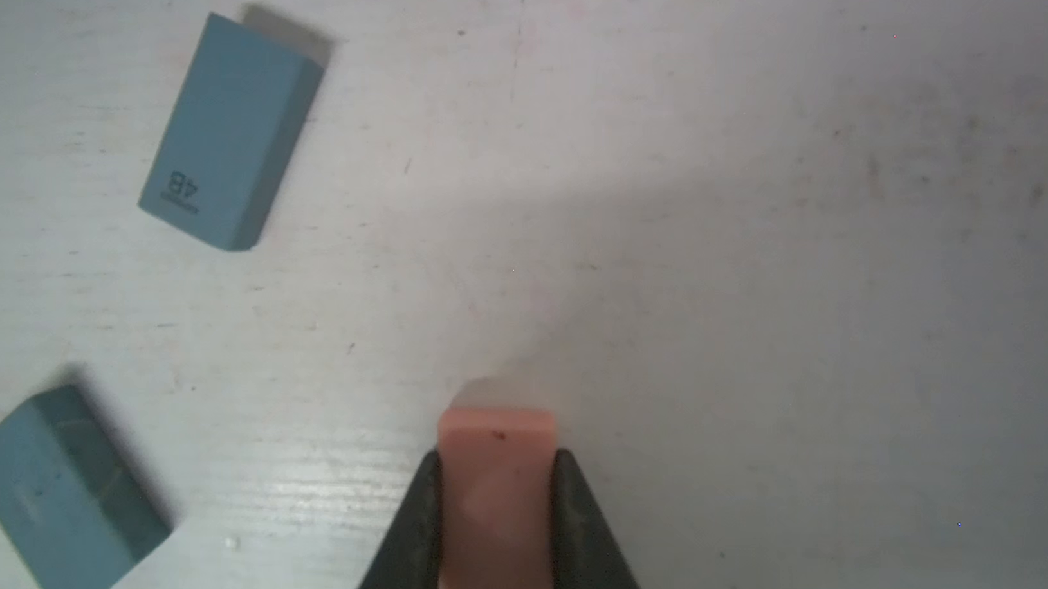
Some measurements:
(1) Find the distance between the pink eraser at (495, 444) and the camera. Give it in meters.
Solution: ~0.082m.
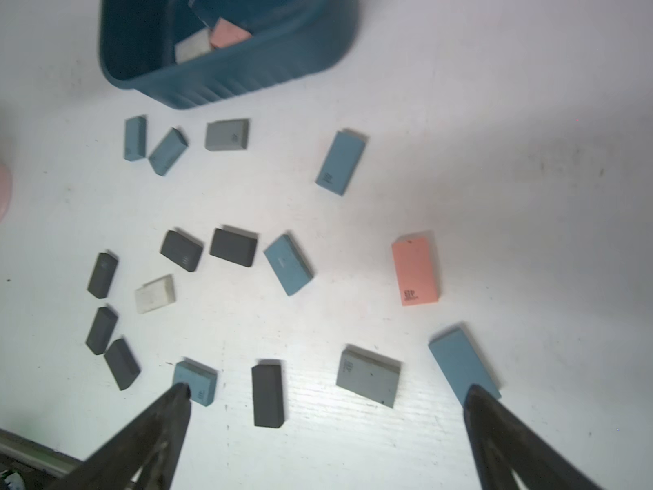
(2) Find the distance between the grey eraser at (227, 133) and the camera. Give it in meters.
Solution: ~0.266m.
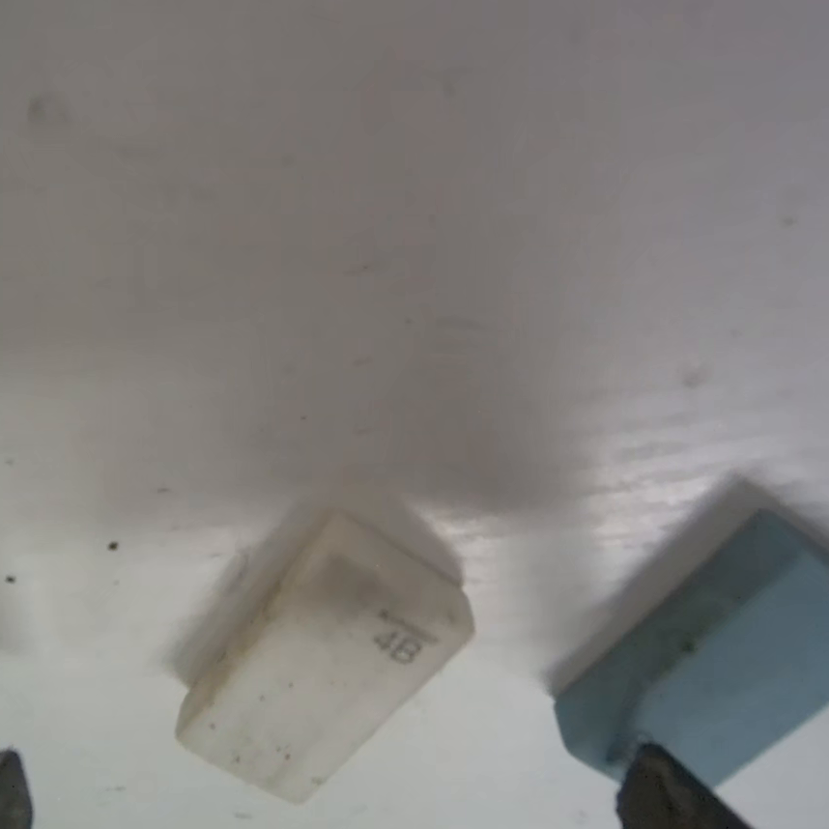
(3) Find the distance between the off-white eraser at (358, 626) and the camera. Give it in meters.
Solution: ~0.091m.
